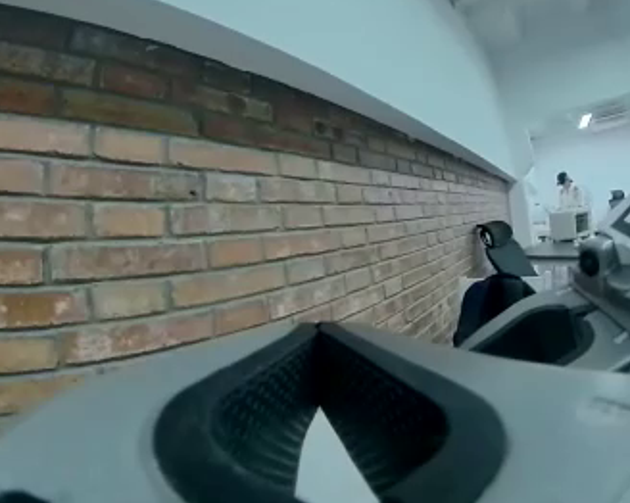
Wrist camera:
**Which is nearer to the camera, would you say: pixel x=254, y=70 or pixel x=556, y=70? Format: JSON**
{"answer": "pixel x=254, y=70"}

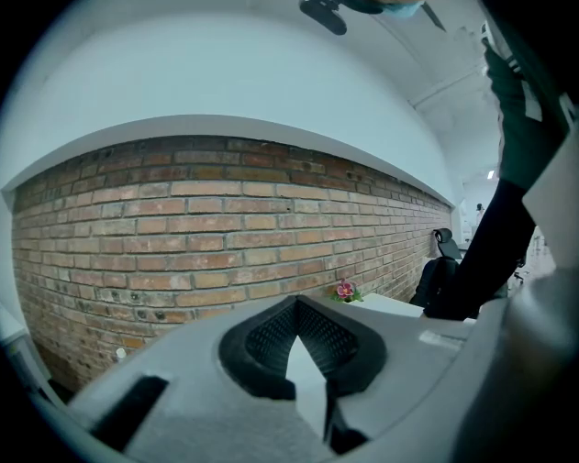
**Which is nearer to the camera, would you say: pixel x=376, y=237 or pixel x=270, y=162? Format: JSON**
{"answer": "pixel x=270, y=162"}

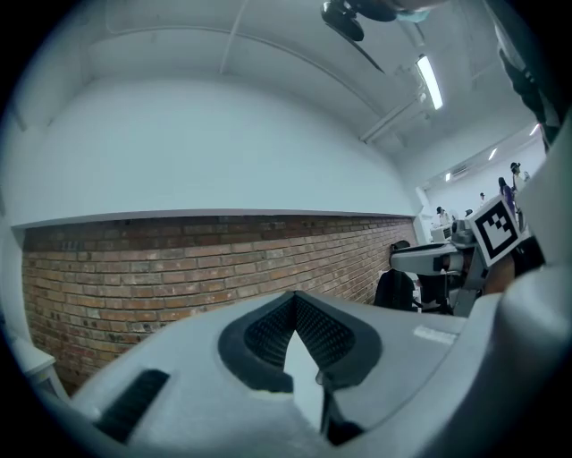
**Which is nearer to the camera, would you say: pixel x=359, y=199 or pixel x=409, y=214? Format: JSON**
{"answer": "pixel x=359, y=199"}

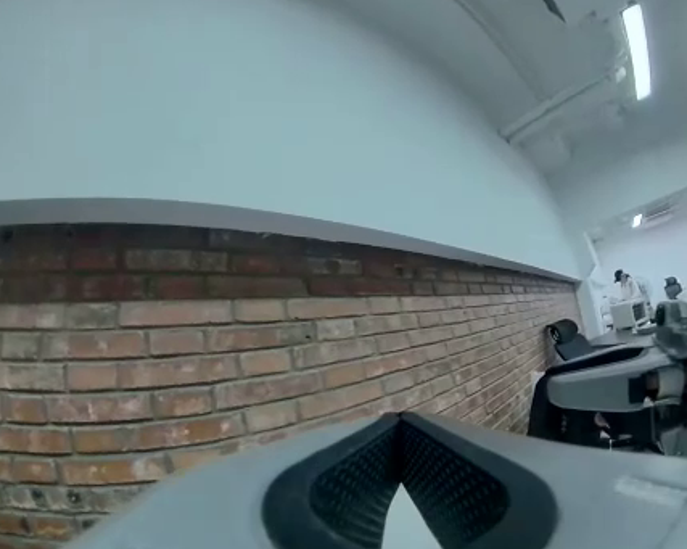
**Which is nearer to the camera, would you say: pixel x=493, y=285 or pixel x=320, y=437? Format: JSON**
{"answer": "pixel x=320, y=437"}

